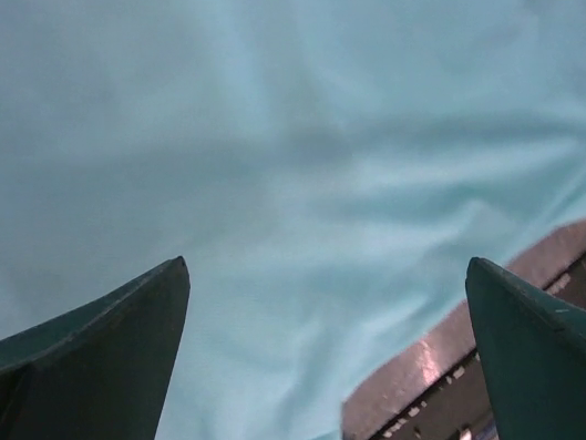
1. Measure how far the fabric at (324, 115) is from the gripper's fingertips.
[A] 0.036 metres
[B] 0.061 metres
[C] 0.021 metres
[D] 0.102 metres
[D] 0.102 metres
